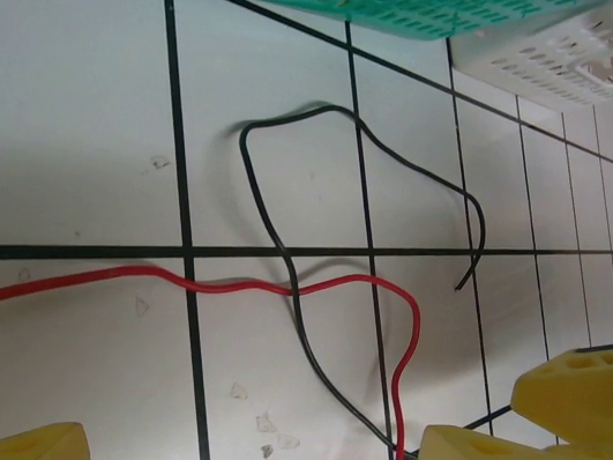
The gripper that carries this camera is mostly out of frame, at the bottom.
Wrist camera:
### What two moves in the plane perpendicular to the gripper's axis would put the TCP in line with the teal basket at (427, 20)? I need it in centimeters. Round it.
8 cm to the right / 9 cm up.

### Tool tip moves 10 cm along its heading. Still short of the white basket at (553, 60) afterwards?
Yes.

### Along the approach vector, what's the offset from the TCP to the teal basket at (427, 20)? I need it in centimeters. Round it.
Around 18 cm.

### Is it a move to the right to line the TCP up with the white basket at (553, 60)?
Yes.

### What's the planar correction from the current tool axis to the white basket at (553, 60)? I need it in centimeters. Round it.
18 cm to the right / 7 cm up.

